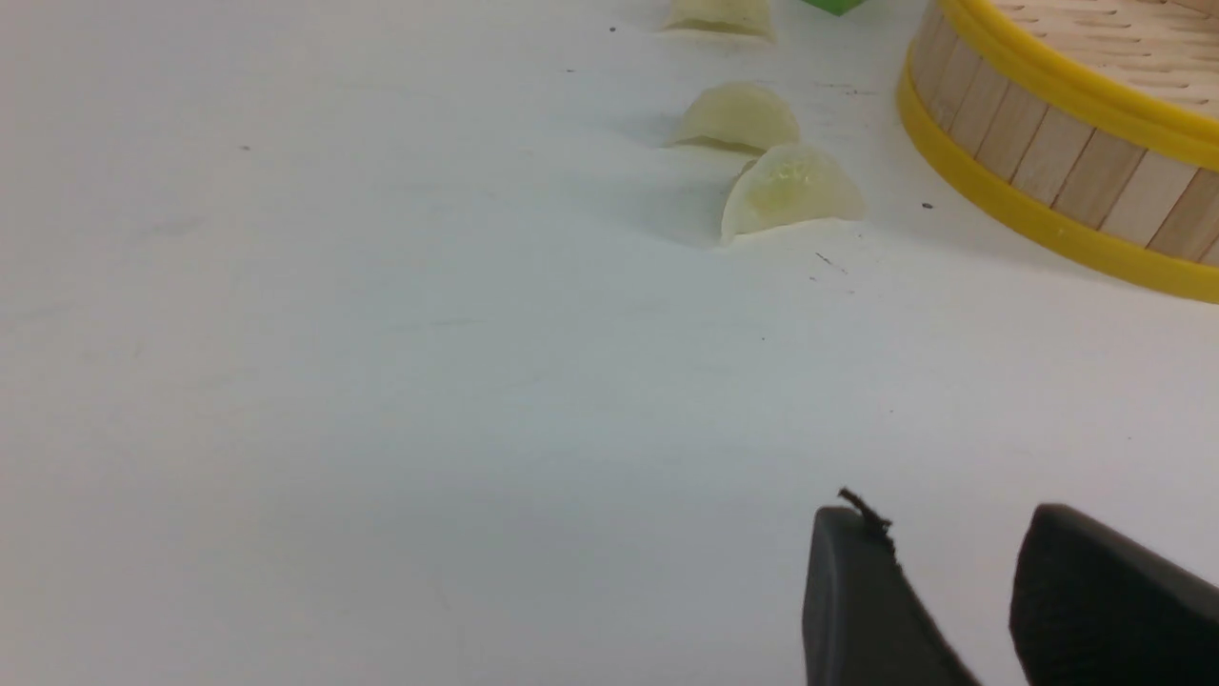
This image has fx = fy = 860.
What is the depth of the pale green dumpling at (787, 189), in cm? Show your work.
Physical span ≈ 3.1 cm
Edge pixels: (780, 146), (793, 223)
Span in the image = √((793 - 780)² + (223 - 146)²) = 78 px
Depth = focal length · physical span / span in the image = 860 · 3.1 / 78 = 34.2 cm
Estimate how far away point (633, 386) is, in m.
0.282
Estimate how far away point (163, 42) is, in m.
0.409
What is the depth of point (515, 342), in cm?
29.2
